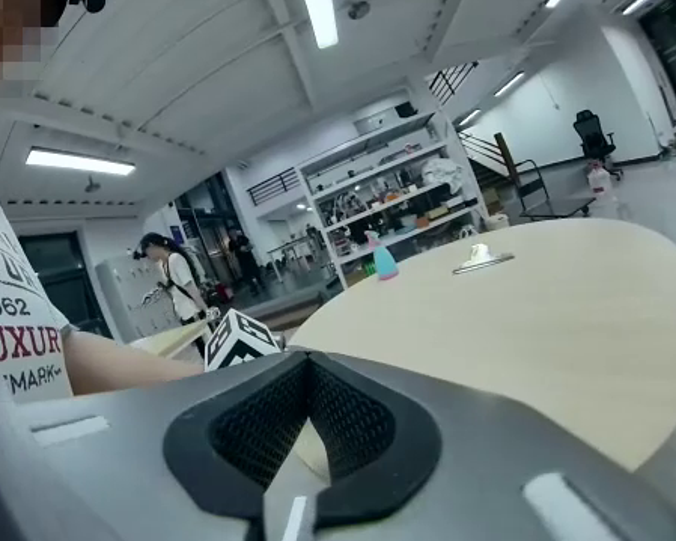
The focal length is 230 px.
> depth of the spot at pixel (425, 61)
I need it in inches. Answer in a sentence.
Seen from the camera, the spot at pixel (425, 61) lies at a depth of 94.7 in.
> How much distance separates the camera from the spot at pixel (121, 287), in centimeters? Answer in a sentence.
In this image, the depth of the spot at pixel (121, 287) is roughly 229.3 cm.
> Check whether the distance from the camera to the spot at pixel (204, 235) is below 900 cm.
yes
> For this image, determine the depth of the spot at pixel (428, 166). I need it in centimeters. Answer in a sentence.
The spot at pixel (428, 166) sits 246.4 cm from the camera.
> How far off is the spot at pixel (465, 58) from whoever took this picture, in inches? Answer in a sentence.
The z-distance from the camera to the spot at pixel (465, 58) is 92.4 in.
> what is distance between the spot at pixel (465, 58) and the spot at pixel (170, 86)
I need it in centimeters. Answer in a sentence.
The distance separating the spot at pixel (465, 58) and the spot at pixel (170, 86) is roughly 397.5 cm.
